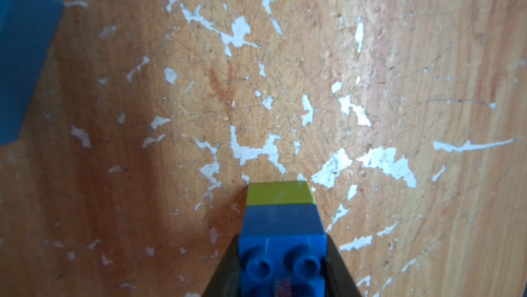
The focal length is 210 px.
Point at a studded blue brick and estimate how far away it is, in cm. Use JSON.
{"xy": [283, 237], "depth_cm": 7.1}
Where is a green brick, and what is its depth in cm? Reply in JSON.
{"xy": [267, 193], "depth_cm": 9.7}
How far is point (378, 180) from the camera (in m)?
0.114
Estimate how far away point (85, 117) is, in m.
0.091
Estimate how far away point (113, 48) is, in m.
0.087
